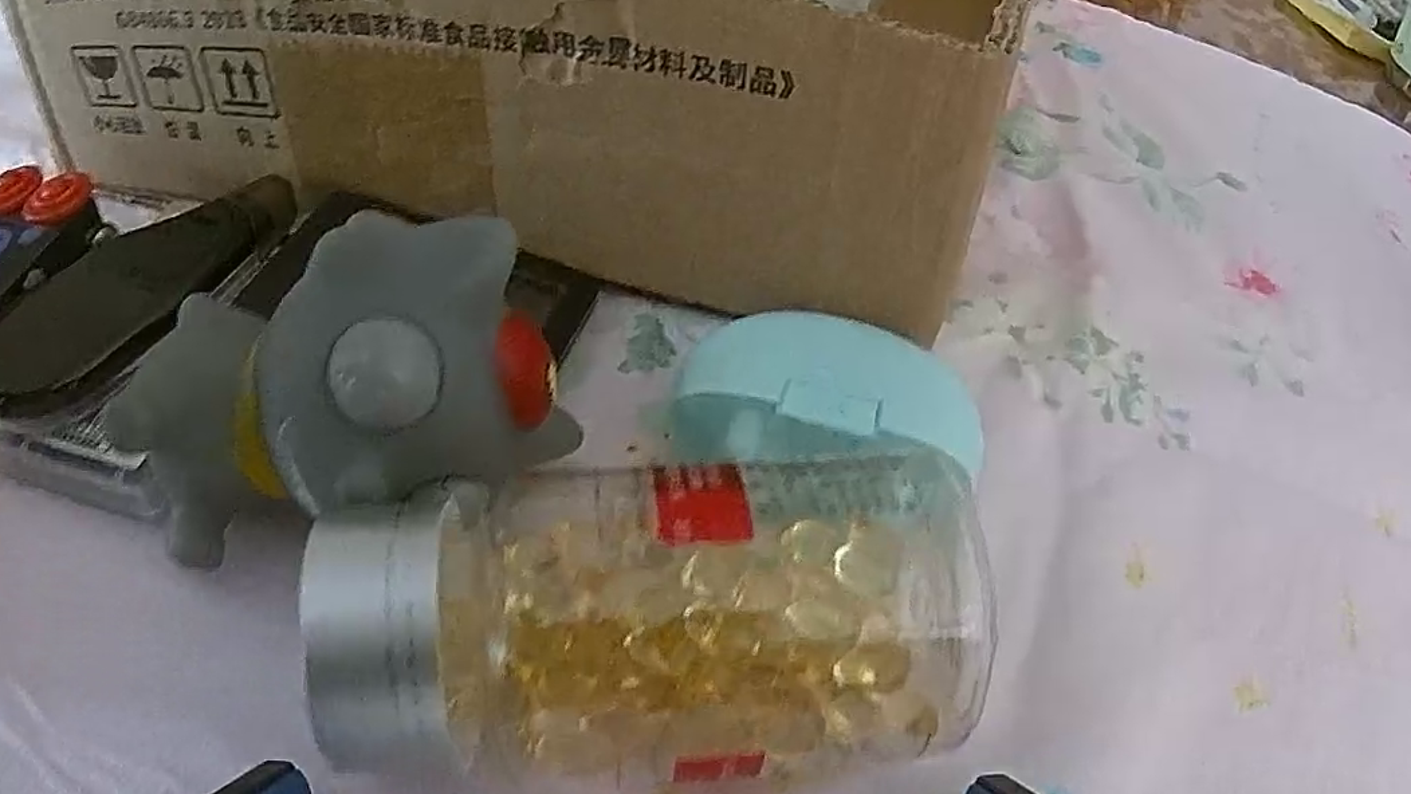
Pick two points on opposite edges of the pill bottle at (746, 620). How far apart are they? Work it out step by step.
Actual size ≈ 9.2 cm
Opposite edges: (303, 640), (993, 610)
Size in the image = √((993 - 303)² + (640 - 610)²) = 691 px
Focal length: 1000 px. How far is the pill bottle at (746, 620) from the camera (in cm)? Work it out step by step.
Distance from the camera = focal length × actual size / size in the image = 1000 × 9.2 / 691 = 13.3 cm
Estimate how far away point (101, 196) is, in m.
0.25
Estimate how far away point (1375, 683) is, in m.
0.16
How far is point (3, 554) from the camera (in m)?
0.18
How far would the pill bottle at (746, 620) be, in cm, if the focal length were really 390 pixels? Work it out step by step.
Distance from the camera = focal length × actual size / size in the image = 390 × 9.2 / 691 = 5.2 cm
